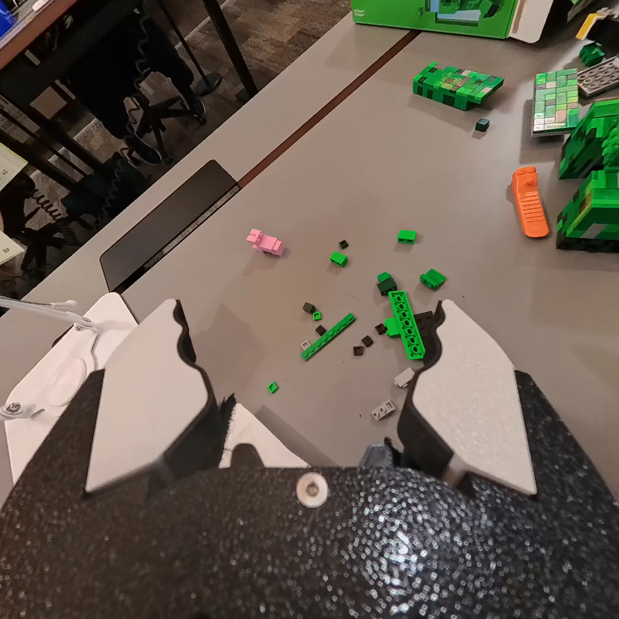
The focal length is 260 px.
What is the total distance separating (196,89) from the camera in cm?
214.6

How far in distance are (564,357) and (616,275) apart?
3.04 inches

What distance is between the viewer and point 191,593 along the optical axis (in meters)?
0.038

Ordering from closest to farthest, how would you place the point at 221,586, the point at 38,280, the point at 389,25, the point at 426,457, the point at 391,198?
the point at 221,586 < the point at 426,457 < the point at 391,198 < the point at 389,25 < the point at 38,280

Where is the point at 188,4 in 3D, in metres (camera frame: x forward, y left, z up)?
(2.952, 1.373, 3.461)

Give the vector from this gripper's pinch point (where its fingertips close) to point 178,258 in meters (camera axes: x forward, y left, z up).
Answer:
(0.227, 0.188, 0.064)

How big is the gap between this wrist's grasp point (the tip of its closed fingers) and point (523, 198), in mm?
232

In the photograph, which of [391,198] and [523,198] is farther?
[391,198]

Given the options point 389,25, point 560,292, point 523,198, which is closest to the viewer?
point 560,292

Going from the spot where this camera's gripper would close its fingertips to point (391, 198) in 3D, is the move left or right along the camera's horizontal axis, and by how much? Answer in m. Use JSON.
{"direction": "right", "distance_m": 0.092}

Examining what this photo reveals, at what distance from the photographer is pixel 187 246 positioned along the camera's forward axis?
37.5cm

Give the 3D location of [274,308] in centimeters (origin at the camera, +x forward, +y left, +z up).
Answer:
(28.8, 3.9, 0.2)

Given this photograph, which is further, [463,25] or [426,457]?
[463,25]

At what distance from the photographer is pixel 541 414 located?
0.224ft

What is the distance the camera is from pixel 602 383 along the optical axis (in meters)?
0.177

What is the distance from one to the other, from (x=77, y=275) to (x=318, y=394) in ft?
1.550

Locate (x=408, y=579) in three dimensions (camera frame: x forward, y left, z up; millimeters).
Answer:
(40, -15, -41)

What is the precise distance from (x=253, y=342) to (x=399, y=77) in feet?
1.334

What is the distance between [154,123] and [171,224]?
6.767 ft

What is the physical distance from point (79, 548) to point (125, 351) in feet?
0.177

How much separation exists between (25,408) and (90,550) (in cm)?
45.9

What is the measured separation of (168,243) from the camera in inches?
15.54

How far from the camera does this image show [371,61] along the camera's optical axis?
391 millimetres

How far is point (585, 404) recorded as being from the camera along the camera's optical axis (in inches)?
6.93

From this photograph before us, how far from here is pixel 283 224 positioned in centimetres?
32.9

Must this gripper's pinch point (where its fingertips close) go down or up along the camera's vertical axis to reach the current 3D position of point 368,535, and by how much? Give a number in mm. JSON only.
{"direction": "down", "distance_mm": 47}

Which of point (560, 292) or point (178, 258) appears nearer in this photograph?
point (560, 292)
